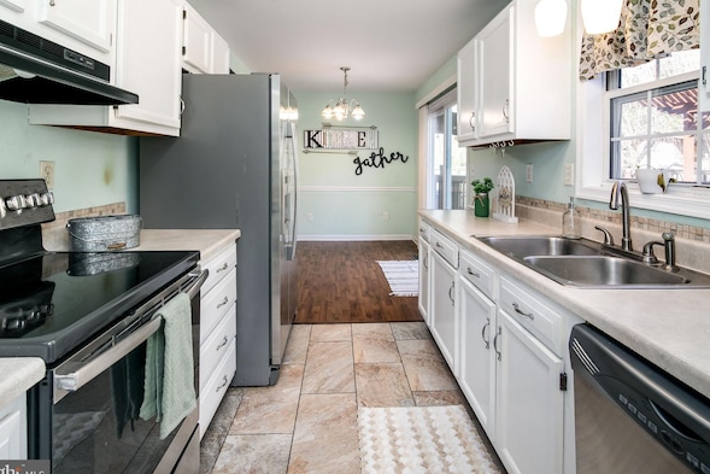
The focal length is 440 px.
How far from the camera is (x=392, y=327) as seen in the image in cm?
335

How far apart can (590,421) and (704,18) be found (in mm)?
998

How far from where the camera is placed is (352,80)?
603 cm

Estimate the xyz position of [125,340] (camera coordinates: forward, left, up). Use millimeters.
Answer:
(1043, 547, -247)

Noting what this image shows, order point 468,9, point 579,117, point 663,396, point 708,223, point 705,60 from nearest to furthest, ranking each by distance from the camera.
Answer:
point 663,396 → point 705,60 → point 708,223 → point 579,117 → point 468,9

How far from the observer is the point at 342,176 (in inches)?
284

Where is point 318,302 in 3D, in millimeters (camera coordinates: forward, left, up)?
(3981, 329, -591)

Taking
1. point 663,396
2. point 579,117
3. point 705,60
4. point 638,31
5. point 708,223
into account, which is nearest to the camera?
point 663,396

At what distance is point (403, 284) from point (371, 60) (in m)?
2.53

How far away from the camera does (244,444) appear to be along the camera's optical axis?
1.90 m

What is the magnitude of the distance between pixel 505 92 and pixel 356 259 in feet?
12.2

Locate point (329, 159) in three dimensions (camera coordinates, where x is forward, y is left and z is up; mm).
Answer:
(7149, 416, 1267)

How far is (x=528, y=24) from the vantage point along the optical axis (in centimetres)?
222

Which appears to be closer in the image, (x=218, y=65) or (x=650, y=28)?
(x=650, y=28)

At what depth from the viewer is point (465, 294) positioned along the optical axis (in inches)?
81.8

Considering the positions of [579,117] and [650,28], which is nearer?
[650,28]

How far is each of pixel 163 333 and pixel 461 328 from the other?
55.5 inches

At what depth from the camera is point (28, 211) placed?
1508mm

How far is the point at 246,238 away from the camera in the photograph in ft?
7.71

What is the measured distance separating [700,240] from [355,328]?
89.8 inches

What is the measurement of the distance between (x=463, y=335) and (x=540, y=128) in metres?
1.15

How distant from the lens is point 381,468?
176 cm

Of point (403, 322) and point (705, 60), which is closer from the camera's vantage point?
point (705, 60)
